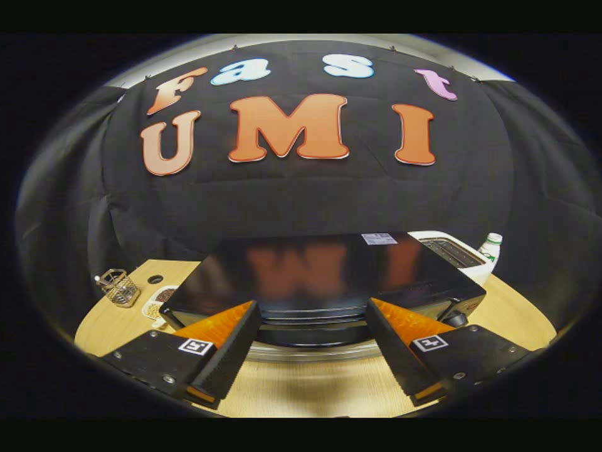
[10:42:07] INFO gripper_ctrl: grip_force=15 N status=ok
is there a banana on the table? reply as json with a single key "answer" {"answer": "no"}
Which sits closer to the camera, the point at x=204, y=284 or the spot @ x=314, y=353, in this frame? The point at x=204, y=284.
Is the point at x=361, y=223 farther from the camera than the toaster oven @ x=320, y=276, or is it the other way around? The point at x=361, y=223.
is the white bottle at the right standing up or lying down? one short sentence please it's standing upright.
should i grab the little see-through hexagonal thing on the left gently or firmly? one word gently
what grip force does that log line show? 15 N
